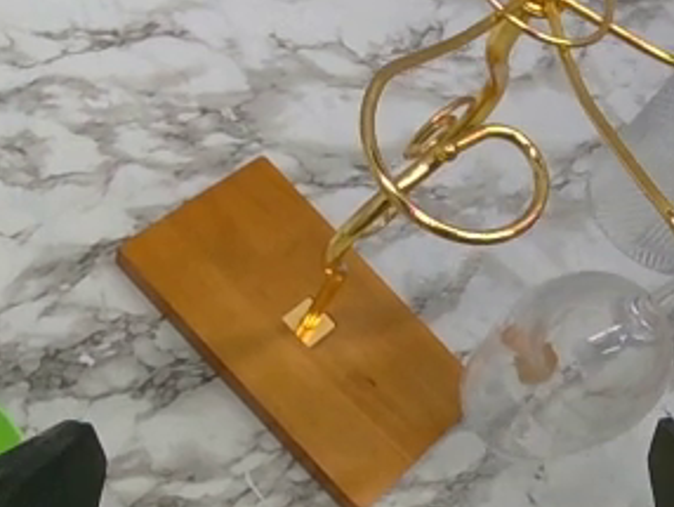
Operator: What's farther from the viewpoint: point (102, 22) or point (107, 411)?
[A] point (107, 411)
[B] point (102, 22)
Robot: [B]
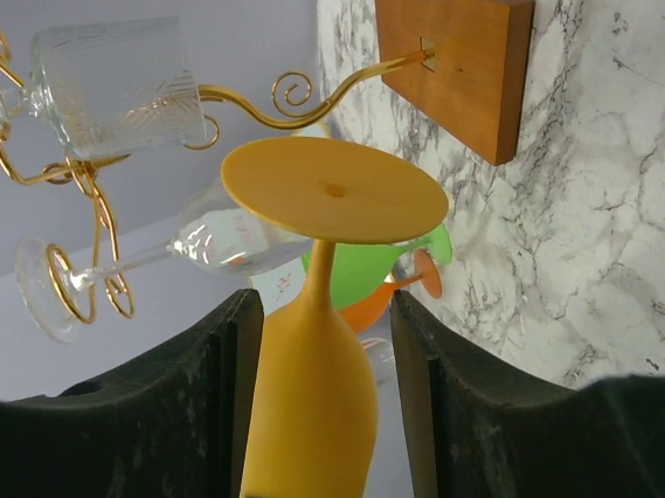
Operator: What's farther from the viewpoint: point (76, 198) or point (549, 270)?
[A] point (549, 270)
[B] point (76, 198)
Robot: [B]
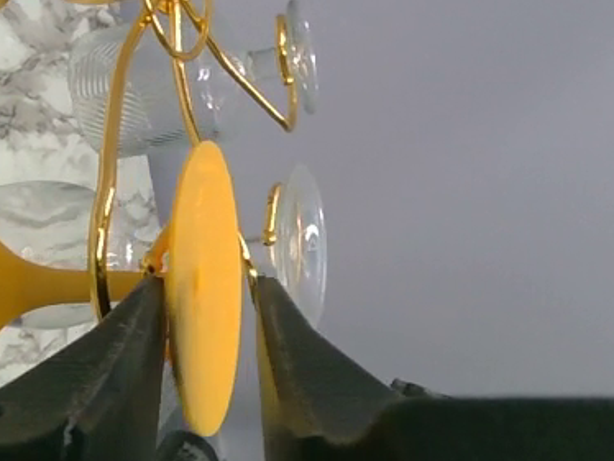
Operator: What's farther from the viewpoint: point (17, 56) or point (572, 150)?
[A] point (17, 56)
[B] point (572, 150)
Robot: [B]
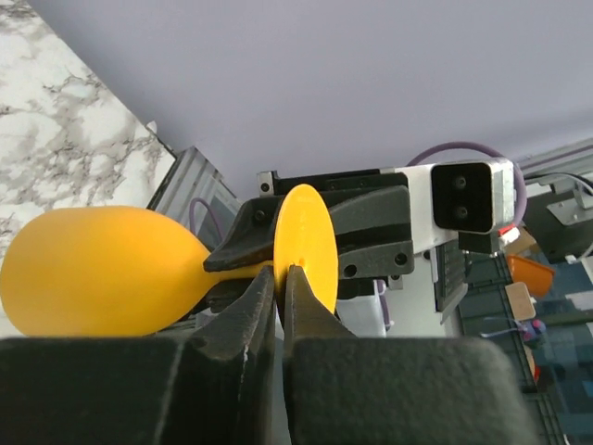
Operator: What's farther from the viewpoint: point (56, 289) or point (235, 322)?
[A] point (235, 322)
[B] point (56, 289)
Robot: [B]
